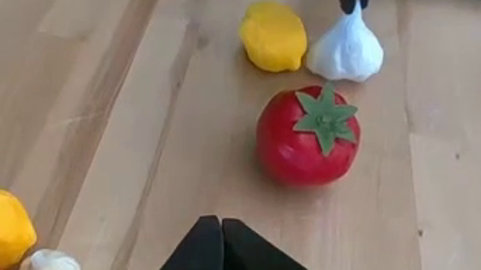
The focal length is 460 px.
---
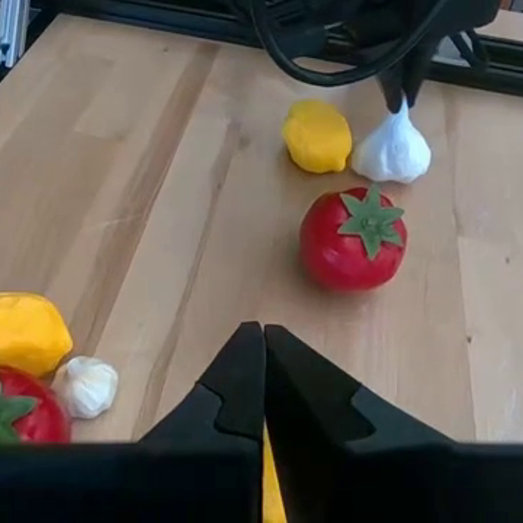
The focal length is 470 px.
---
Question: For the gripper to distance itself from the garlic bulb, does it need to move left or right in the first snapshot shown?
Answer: left

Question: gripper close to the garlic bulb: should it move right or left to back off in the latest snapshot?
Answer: left

